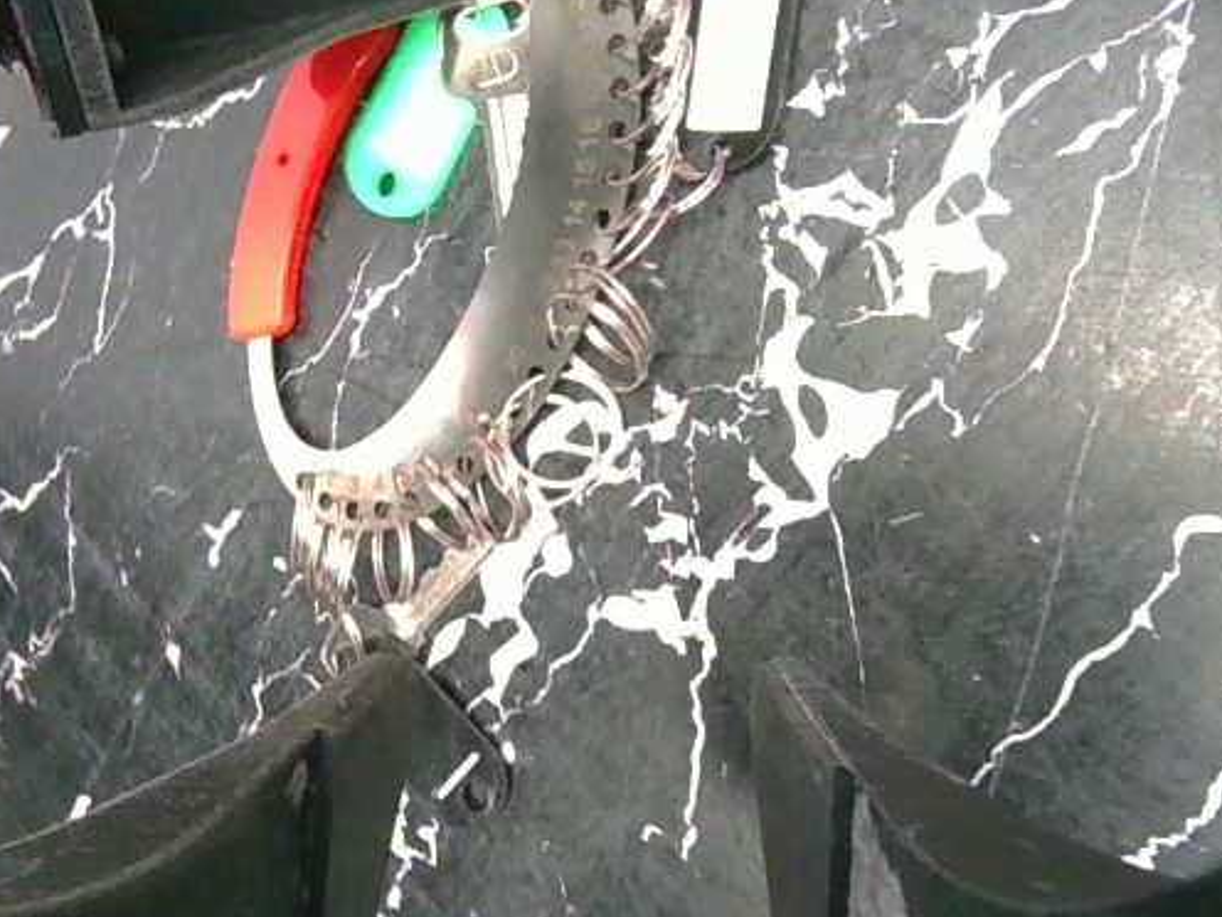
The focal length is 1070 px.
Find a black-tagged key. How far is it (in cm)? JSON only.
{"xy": [769, 18], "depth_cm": 19.0}
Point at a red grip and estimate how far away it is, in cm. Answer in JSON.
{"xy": [326, 80], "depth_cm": 22.8}
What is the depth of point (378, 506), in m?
0.23
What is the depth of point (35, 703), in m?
0.29
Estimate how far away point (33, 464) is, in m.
0.28
